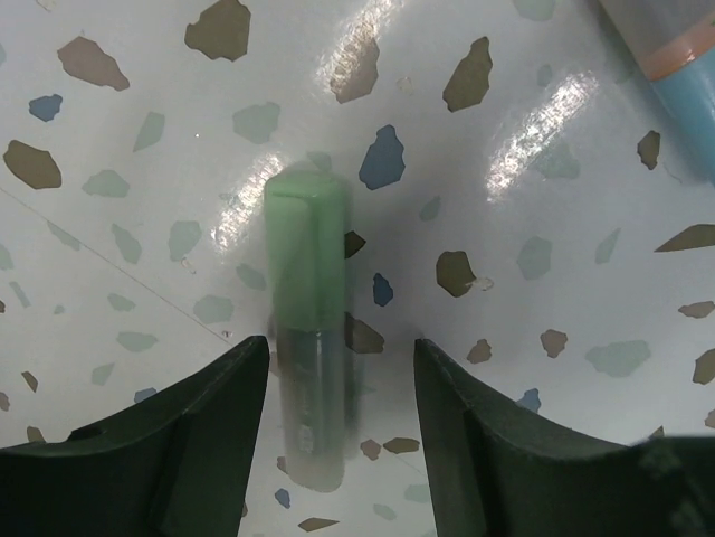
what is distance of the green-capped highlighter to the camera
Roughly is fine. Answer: around 5 inches
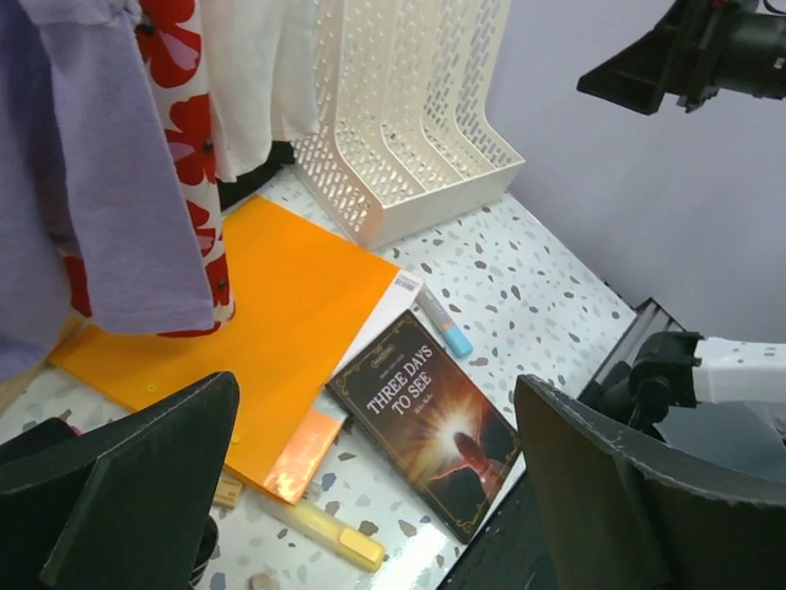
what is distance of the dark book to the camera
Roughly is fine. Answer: around 20 inches
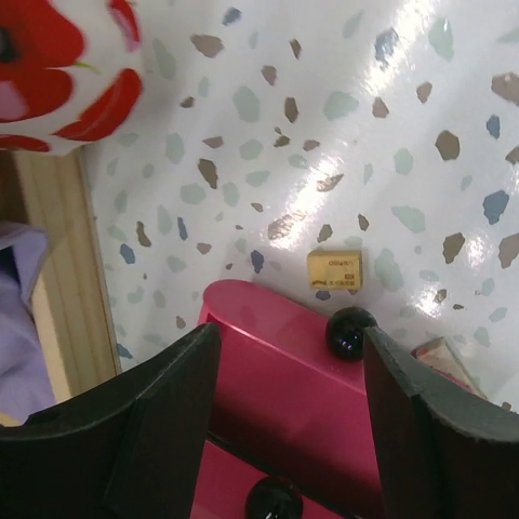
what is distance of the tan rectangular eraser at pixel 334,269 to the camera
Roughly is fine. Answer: around 10 inches
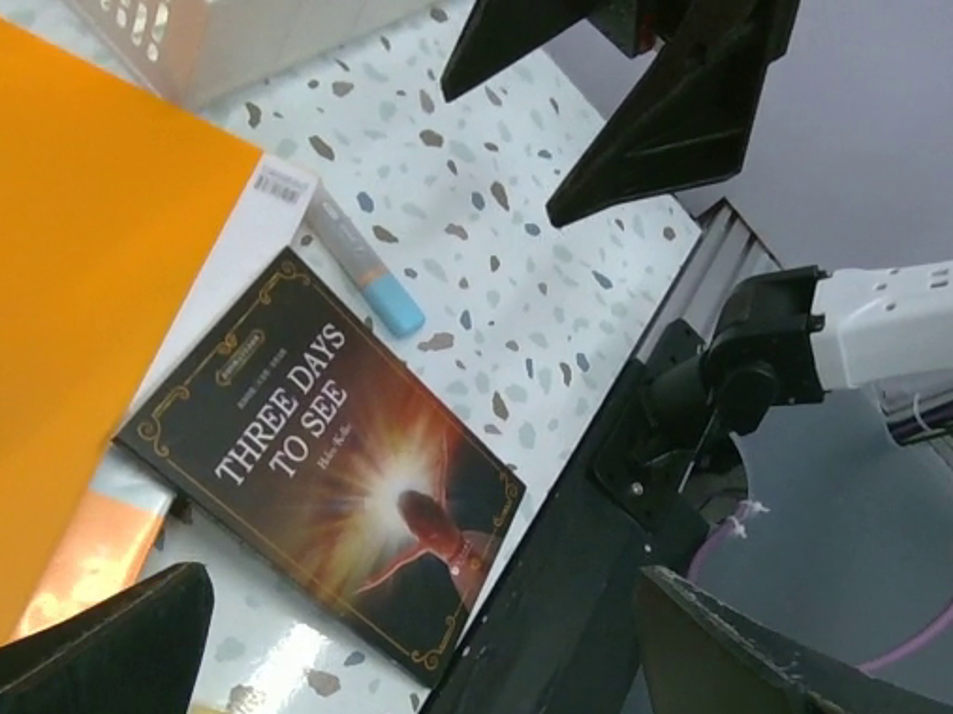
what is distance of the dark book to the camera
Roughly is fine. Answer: around 15 inches
